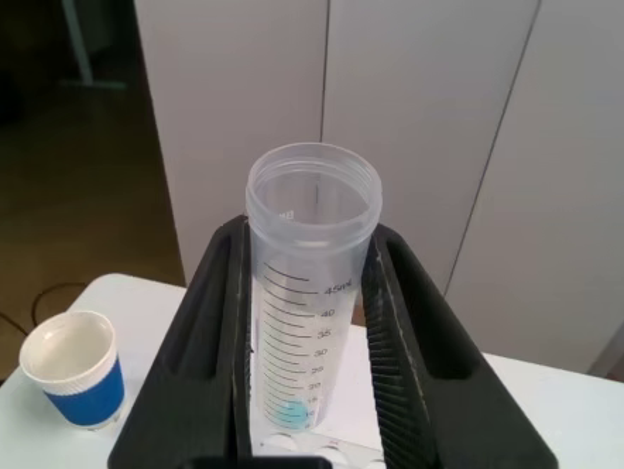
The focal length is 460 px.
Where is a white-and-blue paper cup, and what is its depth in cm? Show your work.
Location: (68, 351)
Edge pixels: (44, 322), (119, 404)
Apparent span = sqrt((119 - 44)**2 + (404 - 322)**2) = 111 px
Real span ~ 10.0 cm
Distance from the camera = focal length * real span / apparent span = 460 * 10.0 / 111 = 41.4 cm
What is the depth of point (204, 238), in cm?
128.6
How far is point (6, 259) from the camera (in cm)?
182.9
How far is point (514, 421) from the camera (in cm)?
7.1
